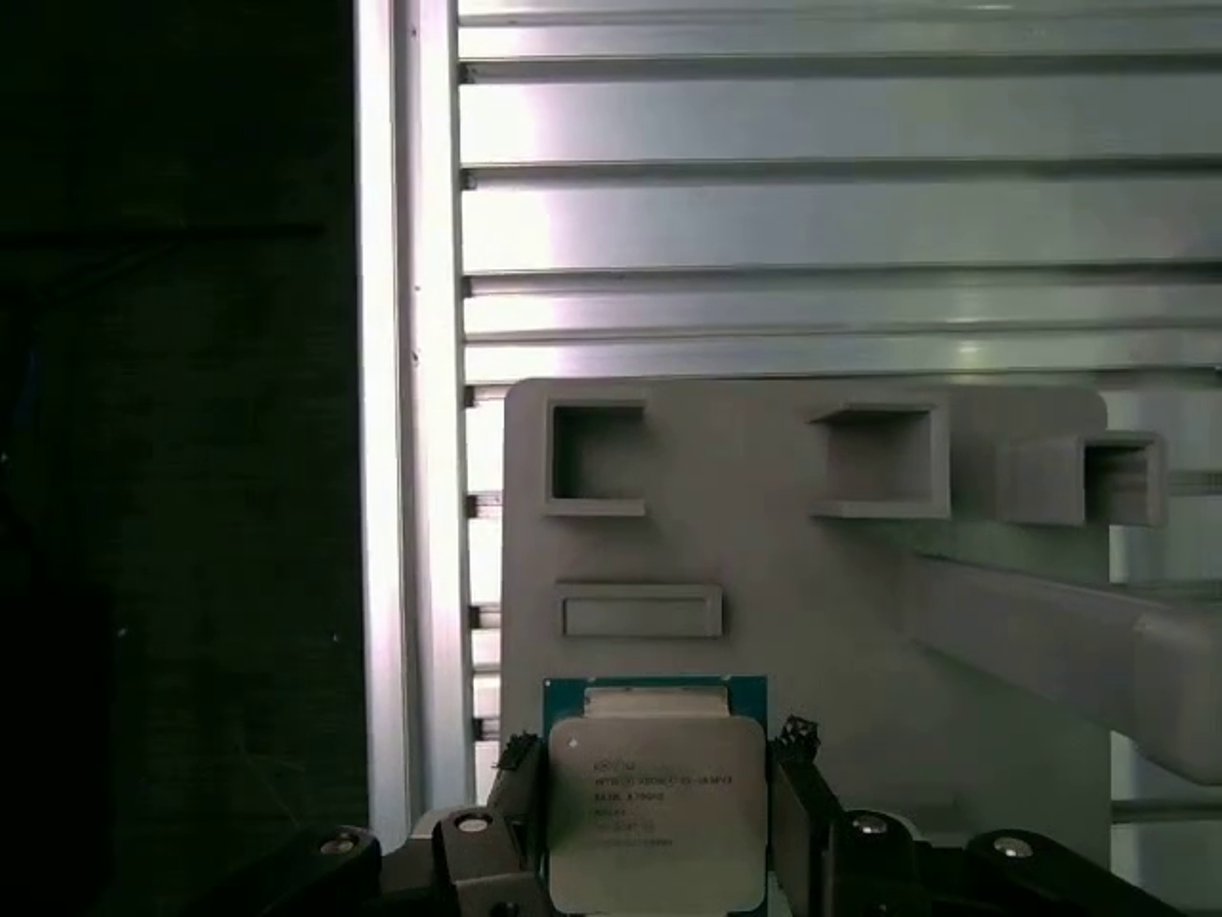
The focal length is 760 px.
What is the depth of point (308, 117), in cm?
111.1
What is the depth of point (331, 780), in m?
1.08
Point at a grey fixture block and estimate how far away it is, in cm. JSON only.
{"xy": [1079, 478], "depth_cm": 23.1}
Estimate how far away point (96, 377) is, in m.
1.10
